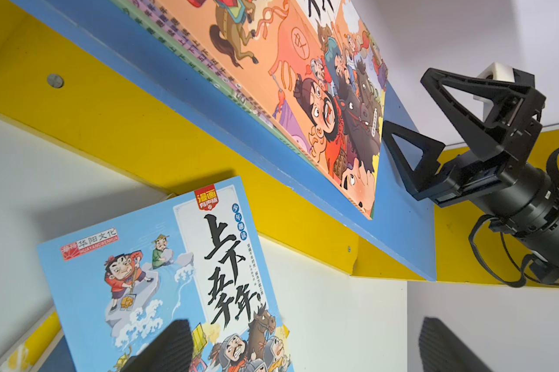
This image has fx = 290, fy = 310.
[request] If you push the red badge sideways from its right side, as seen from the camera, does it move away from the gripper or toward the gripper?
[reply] away from the gripper
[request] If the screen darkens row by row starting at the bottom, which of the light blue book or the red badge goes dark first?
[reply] the light blue book
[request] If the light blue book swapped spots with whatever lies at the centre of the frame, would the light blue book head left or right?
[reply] right
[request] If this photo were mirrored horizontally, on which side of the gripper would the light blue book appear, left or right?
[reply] right
